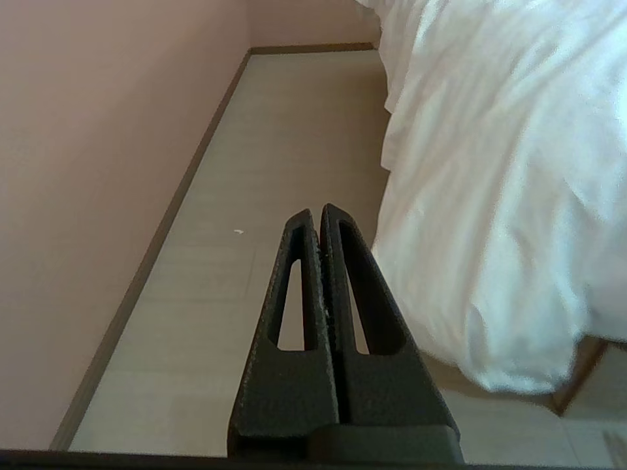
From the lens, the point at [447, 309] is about 45.2 cm away.
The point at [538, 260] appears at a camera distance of 40.5 cm.
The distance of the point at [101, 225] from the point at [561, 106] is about 80.4 cm.
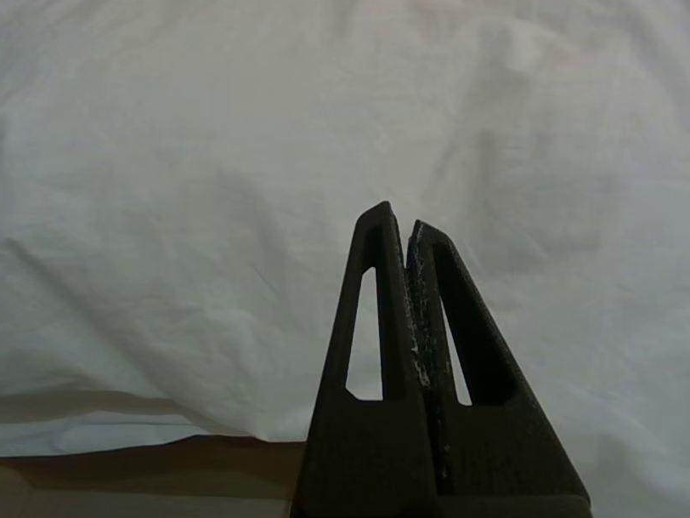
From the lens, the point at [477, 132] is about 30.4 cm away.
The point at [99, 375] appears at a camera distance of 33.9 cm.
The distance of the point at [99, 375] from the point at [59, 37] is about 20.7 cm.
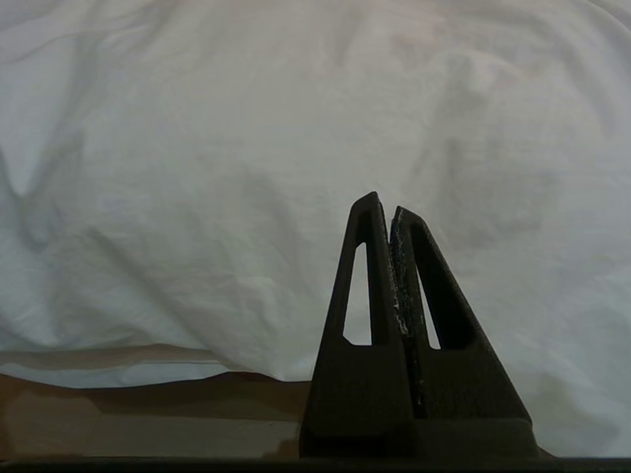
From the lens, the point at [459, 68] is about 31.8 cm away.
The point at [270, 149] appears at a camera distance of 30.6 cm.
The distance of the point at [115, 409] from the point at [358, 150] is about 71.3 cm.
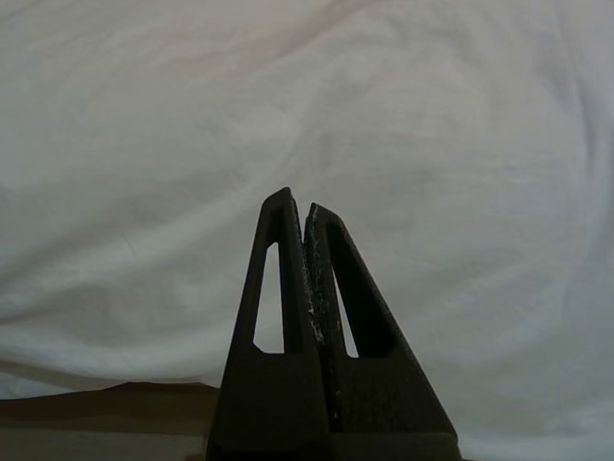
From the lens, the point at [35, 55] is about 31.5 cm away.
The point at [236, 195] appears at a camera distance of 29.7 cm.
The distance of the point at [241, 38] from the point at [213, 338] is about 21.9 cm.
